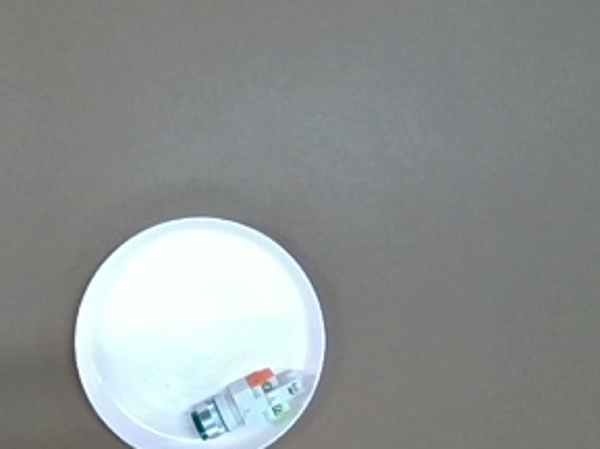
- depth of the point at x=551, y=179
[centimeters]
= 64.8
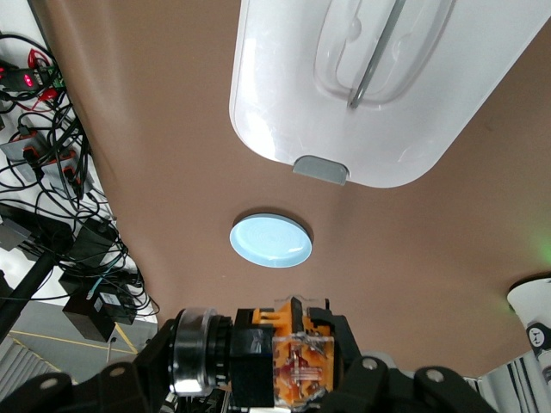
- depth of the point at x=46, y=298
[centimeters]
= 108.8
